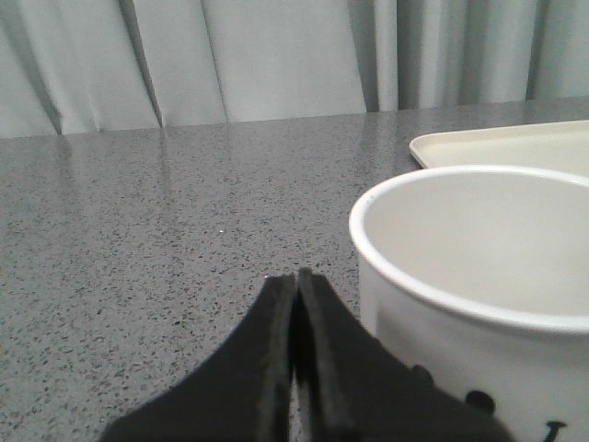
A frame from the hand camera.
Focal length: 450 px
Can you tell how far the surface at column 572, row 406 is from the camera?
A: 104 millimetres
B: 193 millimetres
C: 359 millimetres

A

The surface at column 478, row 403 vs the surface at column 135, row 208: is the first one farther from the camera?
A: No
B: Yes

A

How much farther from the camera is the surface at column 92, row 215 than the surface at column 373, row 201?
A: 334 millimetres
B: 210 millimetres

B

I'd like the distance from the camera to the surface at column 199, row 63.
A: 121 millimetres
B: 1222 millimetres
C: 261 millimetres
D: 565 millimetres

D

